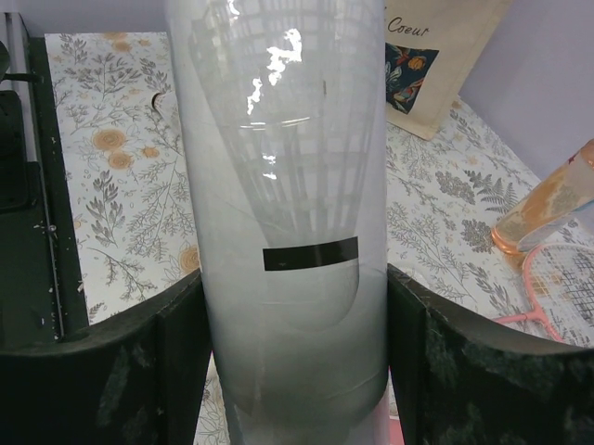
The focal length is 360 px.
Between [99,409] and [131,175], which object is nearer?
[99,409]

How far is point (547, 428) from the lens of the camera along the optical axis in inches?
2.03

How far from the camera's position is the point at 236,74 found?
8.4 centimetres

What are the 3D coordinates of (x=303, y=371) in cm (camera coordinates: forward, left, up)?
(9.9, -0.1, -4.0)

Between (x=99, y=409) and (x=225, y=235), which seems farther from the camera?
(x=225, y=235)

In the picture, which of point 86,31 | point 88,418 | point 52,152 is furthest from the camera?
point 86,31

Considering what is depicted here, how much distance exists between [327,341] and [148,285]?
0.321m

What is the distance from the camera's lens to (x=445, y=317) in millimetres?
88

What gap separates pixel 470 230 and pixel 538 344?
19.32 inches

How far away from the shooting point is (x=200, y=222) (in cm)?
10.0

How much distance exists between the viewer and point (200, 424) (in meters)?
0.313

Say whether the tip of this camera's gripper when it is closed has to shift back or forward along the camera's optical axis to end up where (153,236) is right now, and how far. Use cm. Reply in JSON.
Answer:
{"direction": "forward", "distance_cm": 25.6}

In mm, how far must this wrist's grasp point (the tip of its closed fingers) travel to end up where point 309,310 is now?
54

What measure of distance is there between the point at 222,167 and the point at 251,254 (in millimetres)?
23

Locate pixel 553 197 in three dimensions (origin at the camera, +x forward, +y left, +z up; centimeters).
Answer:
(42.3, -29.7, 3.5)

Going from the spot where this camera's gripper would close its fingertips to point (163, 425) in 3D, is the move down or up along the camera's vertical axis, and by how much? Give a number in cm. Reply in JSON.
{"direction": "down", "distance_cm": 2.9}

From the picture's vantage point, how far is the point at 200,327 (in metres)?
0.119

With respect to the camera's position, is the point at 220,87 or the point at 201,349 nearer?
the point at 220,87

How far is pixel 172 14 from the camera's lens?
9.0 centimetres

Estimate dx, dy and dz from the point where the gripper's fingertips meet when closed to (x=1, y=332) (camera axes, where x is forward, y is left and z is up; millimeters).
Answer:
(169, 263, -74)

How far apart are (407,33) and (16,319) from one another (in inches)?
21.58

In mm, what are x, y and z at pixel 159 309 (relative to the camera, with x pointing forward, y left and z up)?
(95, 37, -22)

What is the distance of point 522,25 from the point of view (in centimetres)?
60.1

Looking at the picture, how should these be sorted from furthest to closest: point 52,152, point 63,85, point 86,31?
point 86,31 > point 63,85 > point 52,152

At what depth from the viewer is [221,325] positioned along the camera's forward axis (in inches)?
4.14

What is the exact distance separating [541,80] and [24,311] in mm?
776

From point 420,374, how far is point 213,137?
0.265 ft
